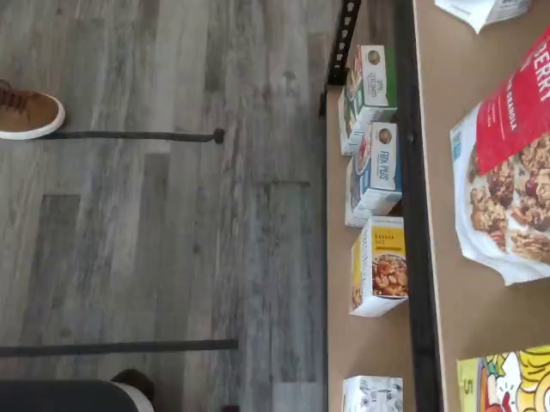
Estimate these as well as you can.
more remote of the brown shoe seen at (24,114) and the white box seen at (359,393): the brown shoe
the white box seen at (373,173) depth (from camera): 85.7 cm
